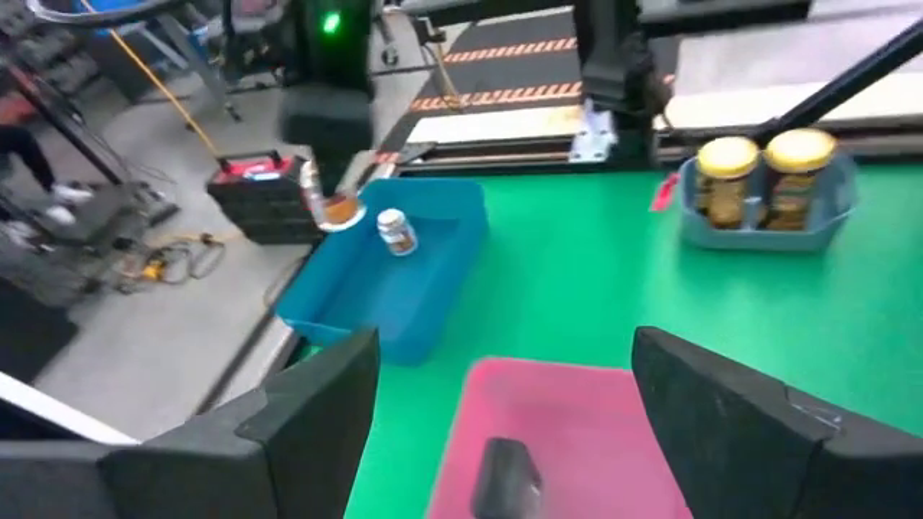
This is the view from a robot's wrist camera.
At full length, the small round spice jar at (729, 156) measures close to nine centimetres.
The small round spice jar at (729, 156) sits forty-five centimetres from the camera.
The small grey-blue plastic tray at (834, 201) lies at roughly forty-eight centimetres from the camera.
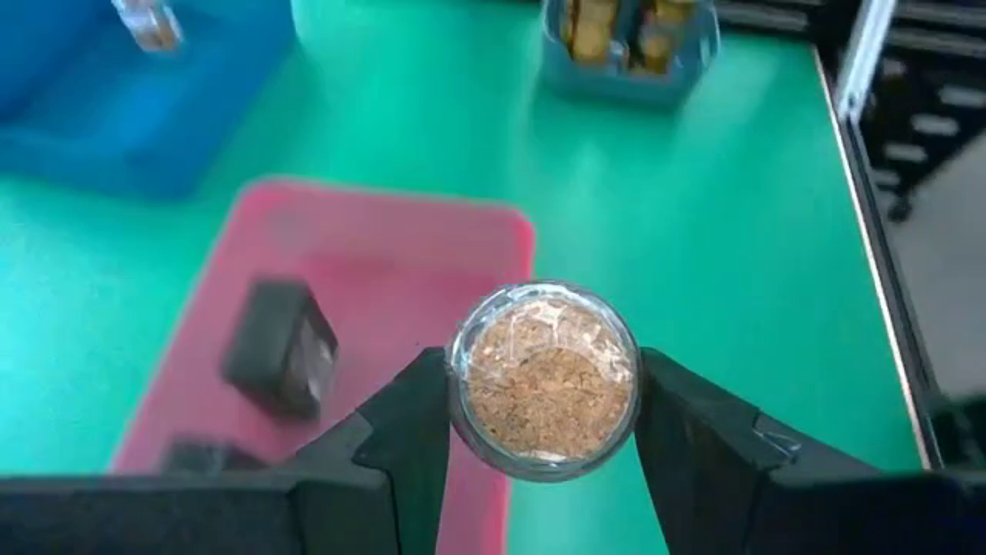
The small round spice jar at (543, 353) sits nine centimetres from the camera.
